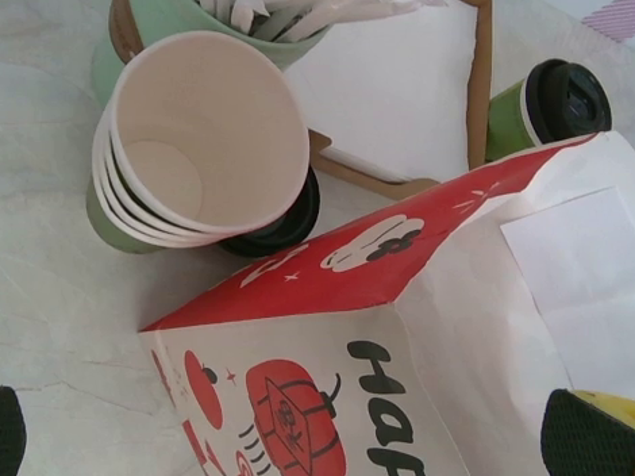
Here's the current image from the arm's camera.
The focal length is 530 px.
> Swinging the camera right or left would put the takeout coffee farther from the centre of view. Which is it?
left
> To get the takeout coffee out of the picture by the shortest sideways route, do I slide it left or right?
right
